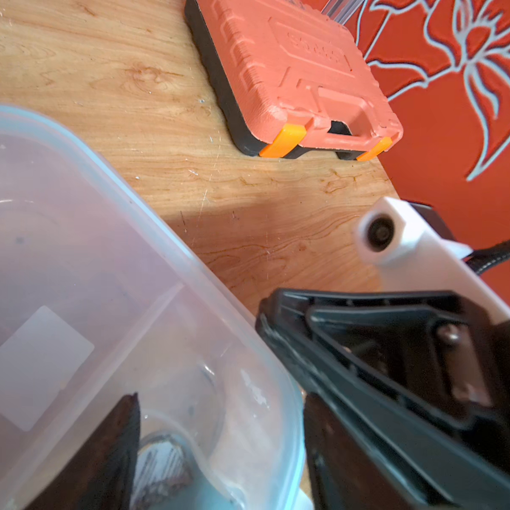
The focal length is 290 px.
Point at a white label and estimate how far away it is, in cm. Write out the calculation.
Position in the image: (18, 381)
Edge pixels: (2, 344), (60, 391)
Apparent span = √((60 - 2)² + (391 - 344)²) = 75 px
Actual span ≈ 3.5 cm
Distance from the camera = focal length × actual span / apparent span = 290 × 3.5 / 75 = 13.5 cm
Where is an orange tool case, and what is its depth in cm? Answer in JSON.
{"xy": [301, 100], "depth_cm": 26.9}
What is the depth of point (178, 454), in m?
0.154
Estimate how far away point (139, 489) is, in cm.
14.0
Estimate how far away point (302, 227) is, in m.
0.291
